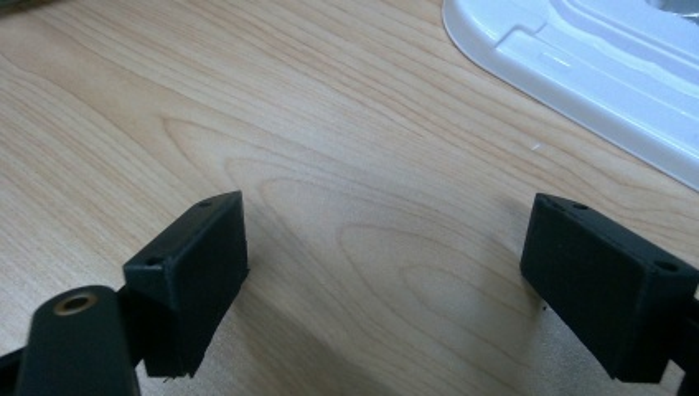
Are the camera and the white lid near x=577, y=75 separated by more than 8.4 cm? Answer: yes
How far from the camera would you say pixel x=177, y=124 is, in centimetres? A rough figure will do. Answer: 13 cm
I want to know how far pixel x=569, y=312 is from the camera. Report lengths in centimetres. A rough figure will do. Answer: 7 cm
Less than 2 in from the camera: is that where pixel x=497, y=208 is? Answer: no
